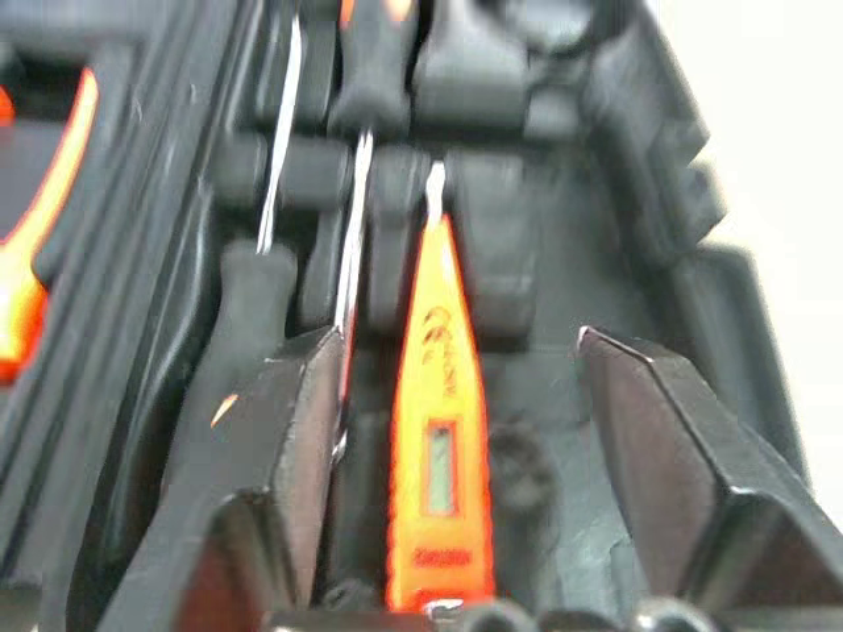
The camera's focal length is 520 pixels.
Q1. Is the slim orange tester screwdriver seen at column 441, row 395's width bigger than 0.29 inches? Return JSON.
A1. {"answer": true}

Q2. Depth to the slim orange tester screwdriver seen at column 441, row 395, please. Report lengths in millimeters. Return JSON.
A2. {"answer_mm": 104}

